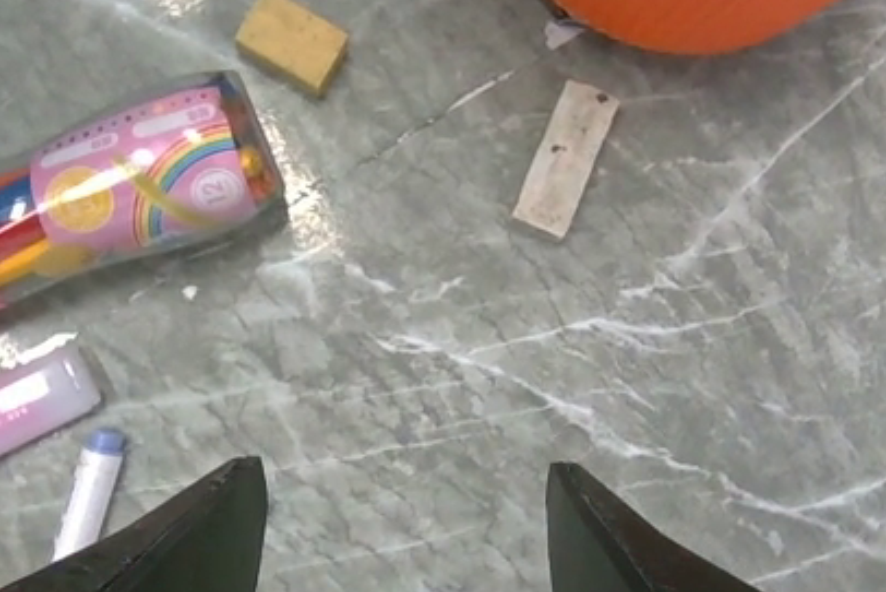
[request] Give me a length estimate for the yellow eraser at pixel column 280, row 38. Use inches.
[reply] 1.4 inches
